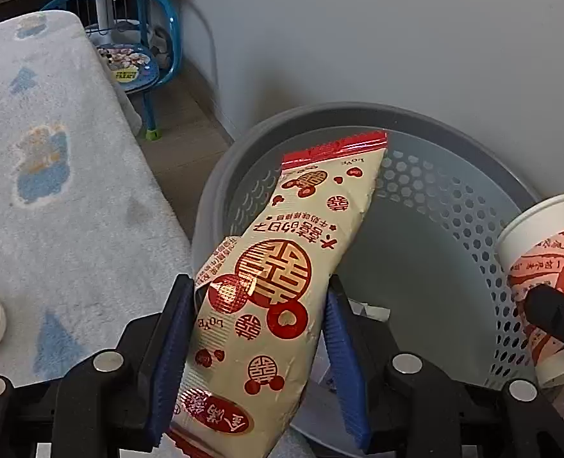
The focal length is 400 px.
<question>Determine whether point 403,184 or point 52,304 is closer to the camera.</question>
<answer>Point 52,304.</answer>
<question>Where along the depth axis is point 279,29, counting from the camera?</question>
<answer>602 millimeters.</answer>
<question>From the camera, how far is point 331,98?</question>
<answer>567 millimeters.</answer>
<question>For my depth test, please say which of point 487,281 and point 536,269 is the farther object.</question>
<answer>Point 487,281.</answer>
